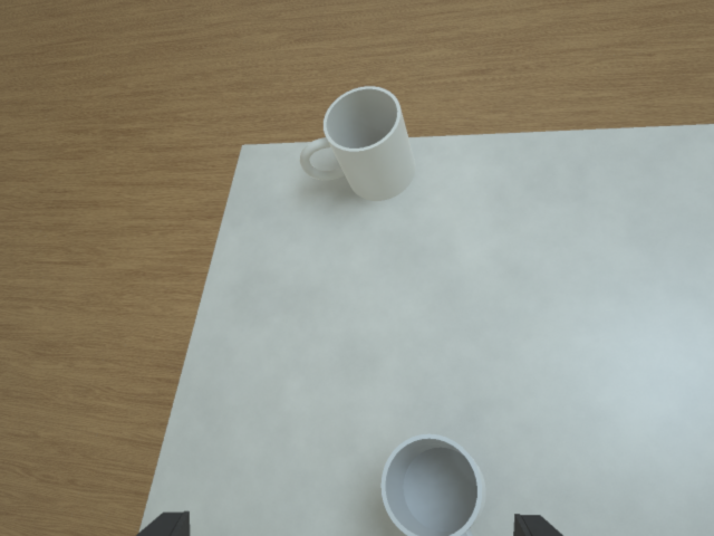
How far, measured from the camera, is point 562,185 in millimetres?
493

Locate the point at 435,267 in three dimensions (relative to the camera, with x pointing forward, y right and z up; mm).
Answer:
(493, 75, 1)

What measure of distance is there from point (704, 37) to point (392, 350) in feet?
4.69

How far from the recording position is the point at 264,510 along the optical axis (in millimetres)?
444

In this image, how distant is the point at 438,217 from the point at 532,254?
0.10m

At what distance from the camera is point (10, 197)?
181.5 cm

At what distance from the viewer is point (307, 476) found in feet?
1.47

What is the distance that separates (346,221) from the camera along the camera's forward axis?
540mm

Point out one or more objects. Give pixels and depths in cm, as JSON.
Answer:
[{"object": "mug", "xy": [433, 487], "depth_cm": 41.4}]

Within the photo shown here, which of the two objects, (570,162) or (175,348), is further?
(175,348)

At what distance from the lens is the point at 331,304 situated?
1.660ft

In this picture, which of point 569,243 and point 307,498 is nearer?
point 307,498

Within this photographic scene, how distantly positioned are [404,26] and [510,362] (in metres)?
1.49

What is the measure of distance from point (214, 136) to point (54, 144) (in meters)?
0.66

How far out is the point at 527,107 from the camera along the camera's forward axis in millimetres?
1415

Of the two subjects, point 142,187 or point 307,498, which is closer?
point 307,498

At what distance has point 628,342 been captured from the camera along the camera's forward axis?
424 millimetres

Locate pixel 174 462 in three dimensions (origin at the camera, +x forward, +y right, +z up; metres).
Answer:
(0.483, -0.171, -0.182)
